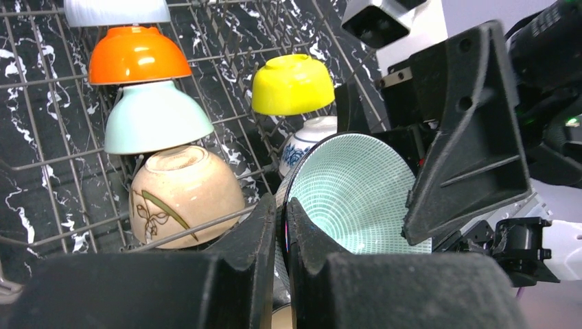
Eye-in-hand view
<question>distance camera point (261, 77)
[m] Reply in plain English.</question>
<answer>The depth of point (261, 77) is 0.362 m.</answer>
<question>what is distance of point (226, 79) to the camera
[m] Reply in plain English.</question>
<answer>The range from the camera to point (226, 79) is 0.494 m.</answer>
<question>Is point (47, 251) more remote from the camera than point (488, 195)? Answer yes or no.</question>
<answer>Yes.</answer>
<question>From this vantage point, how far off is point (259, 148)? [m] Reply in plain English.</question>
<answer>The range from the camera to point (259, 148) is 0.468 m.</answer>
